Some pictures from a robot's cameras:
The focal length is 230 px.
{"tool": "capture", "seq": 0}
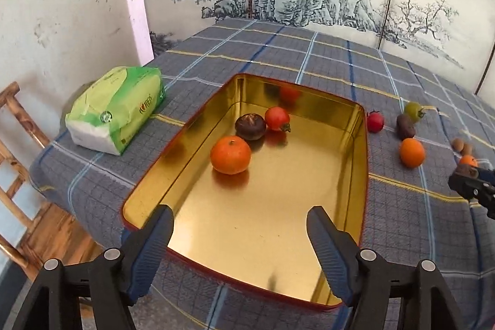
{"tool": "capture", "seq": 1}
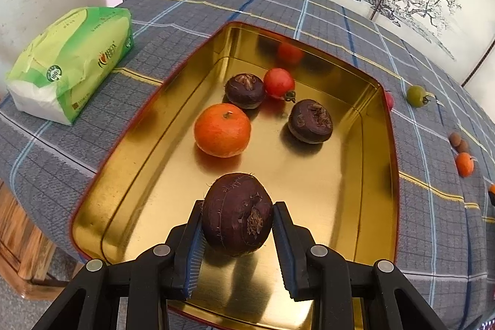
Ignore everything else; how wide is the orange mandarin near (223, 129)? about 4.1 cm
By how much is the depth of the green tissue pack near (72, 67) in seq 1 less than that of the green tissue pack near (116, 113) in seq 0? 9.9 cm
